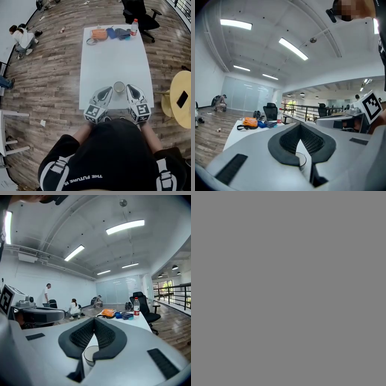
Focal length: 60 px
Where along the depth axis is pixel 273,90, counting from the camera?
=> 5.32 m
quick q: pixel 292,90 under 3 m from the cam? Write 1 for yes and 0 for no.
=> 0
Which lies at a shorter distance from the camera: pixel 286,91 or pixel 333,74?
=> pixel 333,74
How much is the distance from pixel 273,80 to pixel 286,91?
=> 1.71 m
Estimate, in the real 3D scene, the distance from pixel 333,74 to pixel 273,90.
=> 4.88 m
